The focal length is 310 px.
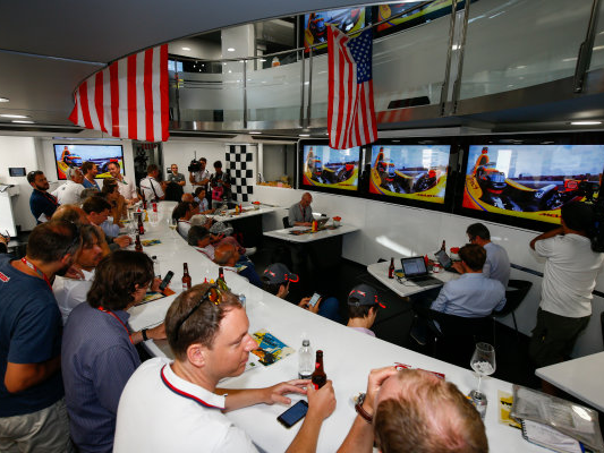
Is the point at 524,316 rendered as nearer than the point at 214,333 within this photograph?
No

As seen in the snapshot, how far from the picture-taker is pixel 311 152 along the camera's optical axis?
7302mm

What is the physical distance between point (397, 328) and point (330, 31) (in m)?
3.82

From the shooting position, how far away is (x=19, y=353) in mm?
1461

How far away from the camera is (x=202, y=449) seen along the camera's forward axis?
920 mm

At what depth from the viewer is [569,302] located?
2.91m

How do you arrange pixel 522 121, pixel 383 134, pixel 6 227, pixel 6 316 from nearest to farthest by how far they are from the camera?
pixel 6 316 < pixel 522 121 < pixel 383 134 < pixel 6 227

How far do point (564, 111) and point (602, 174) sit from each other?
802 mm

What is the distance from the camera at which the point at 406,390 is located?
3.02 ft

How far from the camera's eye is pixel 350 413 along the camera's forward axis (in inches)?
59.4

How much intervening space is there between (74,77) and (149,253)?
263 centimetres

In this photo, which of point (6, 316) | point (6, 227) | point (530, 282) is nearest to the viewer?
point (6, 316)

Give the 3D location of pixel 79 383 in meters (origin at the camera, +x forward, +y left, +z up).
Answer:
(1.44, 1.05, -0.74)

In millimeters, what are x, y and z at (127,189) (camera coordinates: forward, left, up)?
(7027, 4027, 851)

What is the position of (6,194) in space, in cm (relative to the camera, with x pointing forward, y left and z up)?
(728, 713, 78)

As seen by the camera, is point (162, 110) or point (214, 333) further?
point (162, 110)

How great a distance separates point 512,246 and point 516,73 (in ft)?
7.19

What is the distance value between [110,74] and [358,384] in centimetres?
280

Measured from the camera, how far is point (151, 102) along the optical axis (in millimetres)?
2645

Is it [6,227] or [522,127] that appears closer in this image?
[522,127]

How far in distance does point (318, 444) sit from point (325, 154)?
20.4ft

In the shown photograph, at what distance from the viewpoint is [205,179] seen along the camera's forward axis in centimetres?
904

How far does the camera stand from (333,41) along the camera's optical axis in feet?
11.8
